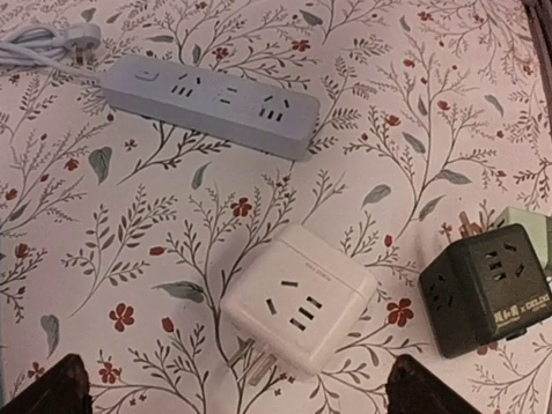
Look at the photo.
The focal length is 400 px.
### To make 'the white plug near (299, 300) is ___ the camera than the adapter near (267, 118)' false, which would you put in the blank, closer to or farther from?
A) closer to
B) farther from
B

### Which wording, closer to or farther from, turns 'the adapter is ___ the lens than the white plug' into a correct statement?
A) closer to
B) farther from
B

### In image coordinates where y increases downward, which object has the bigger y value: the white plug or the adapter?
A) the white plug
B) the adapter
A

